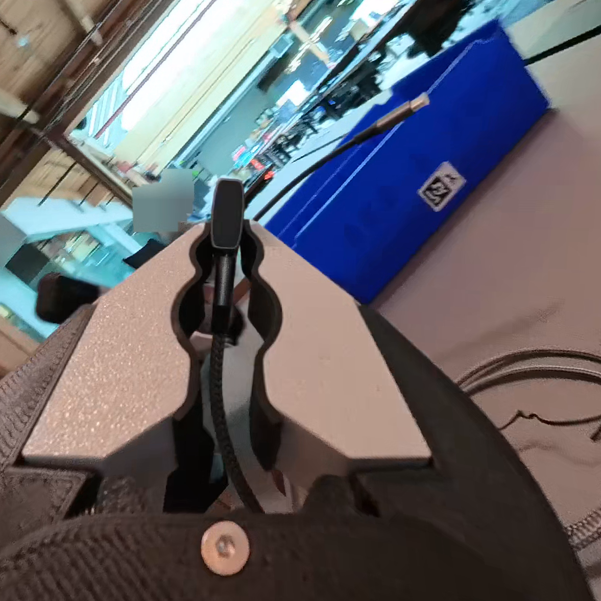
### Find how much deeper the spot at pixel (41, 4) is than the spot at pixel (583, 178) in this image. Use millimetres. Roughly is fine. Just the number.
3035

### Looking at this photo, what's the depth of the blue bin at (399, 185) (millimetres)? Roughly is fine. Just the number.
404

### Work out how far the spot at pixel (301, 286) is from the camera's viewpoint. Use millimetres. Roughly is fine. Just the number.
102

### How much deeper does the spot at pixel (9, 6) sit in the image than the spot at pixel (340, 277) (millimetres)? Roughly is fine. Just the number.
2644

### What's the distance from my viewpoint to the spot at pixel (543, 172) (millimetres)? Roughly is fine. Just the number.
369

### If you measured straight from the spot at pixel (340, 277) to the spot at pixel (9, 6) with a ruler, what would you get (millimetres)? Roughly is fine. Just the number.
4580

